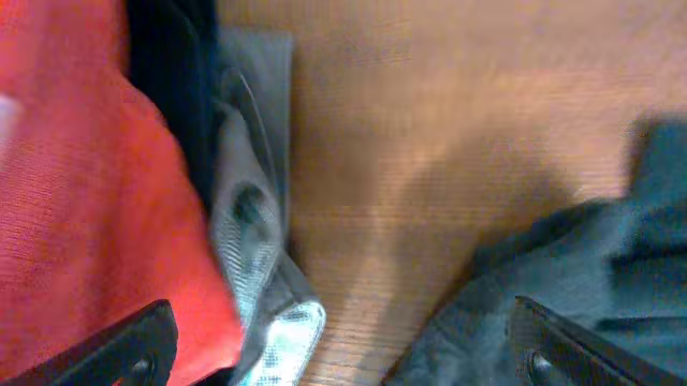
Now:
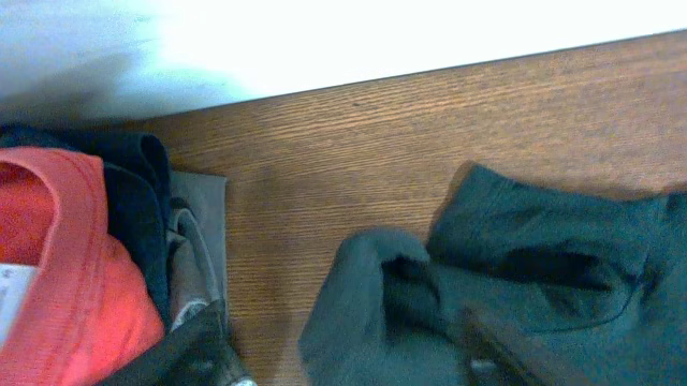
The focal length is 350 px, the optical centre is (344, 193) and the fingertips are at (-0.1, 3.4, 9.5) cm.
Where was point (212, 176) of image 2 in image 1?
[274, 33]
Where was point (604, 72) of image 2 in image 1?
out of view
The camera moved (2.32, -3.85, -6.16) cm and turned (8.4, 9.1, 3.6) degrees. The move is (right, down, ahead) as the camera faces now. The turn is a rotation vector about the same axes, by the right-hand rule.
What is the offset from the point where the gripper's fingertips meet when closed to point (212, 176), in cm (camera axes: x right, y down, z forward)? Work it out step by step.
Match in image 1: (274, 33)
Lens distortion: small
With the camera's turn undone = (274, 33) rotated by (-8.4, -9.1, -3.6) degrees = (211, 92)
Parallax in y = 92 − 176 = -84 px
Pixels from centre = 92 − 193 = -101 px
Depth = (focal length × move down − pixels from centre × move ahead) / parallax = (350 × (-3.85) − (-101) × (-6.16)) / (-84) = (-1347.5 − 622.16) / (-84) = -1969.66 / (-84) = 23.4 cm
Right of the camera = (x − centre x) × depth / focal length = (212 − 344) × 23.4 / 350 = -8.8 cm
Down from the camera = (y − centre y) × depth / focal length = (176 − 193) × 23.4 / 350 = -1.1 cm
Offset = (right, down, depth) − fingertips = (-8.8, -1.1, 23.4) − (-0.1, 3.4, 9.5) = (-8.7, -4.5, 13.9) cm
Between the fingers? no
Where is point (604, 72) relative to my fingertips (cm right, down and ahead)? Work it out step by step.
Match in image 1: out of view, so can't triangulate
Estimated depth ≈ 21.4 cm
Right of the camera ≈ 16.2 cm
Down from the camera ≈ -7.6 cm
Offset = (right, down, depth) − fingertips = (16.2, -7.6, 21.4) − (-0.1, 3.4, 9.5) = (16.3, -11.0, 11.9) cm
Between the fingers? no
